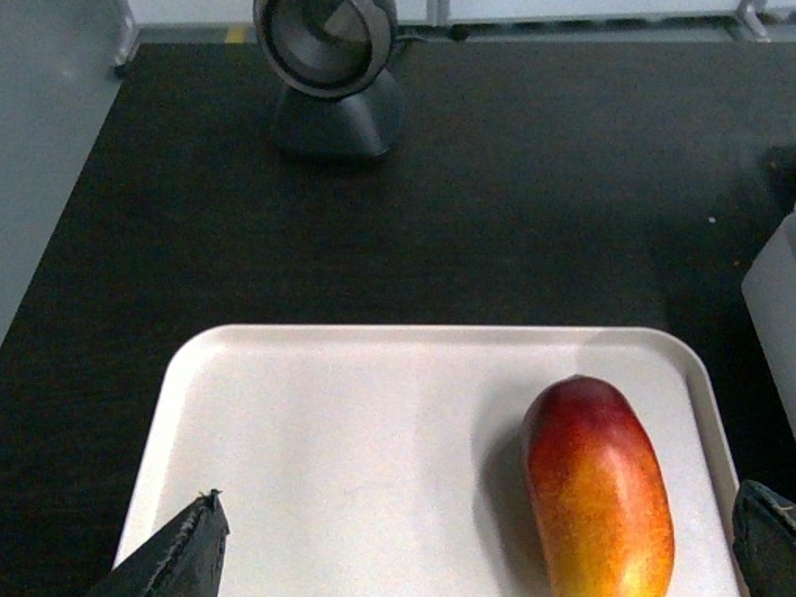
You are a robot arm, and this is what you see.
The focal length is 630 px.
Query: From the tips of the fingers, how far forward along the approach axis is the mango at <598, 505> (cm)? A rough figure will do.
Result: 12
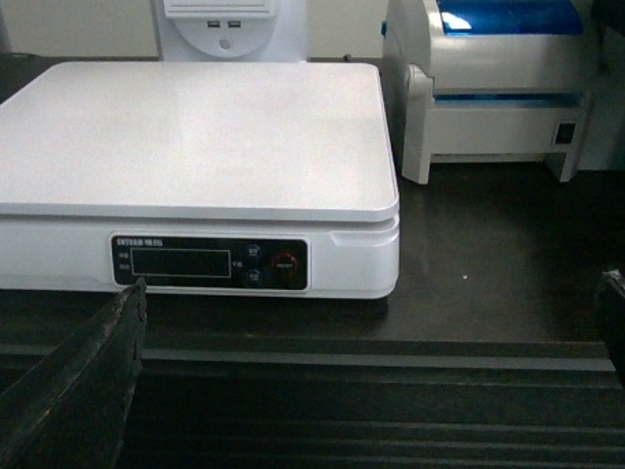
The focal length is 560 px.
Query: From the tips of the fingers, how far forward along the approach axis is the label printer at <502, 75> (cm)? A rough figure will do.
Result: 39
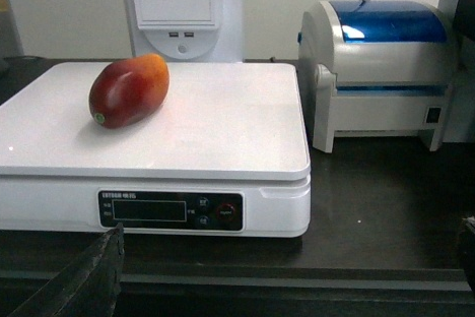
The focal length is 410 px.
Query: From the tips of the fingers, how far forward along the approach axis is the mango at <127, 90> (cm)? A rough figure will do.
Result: 30
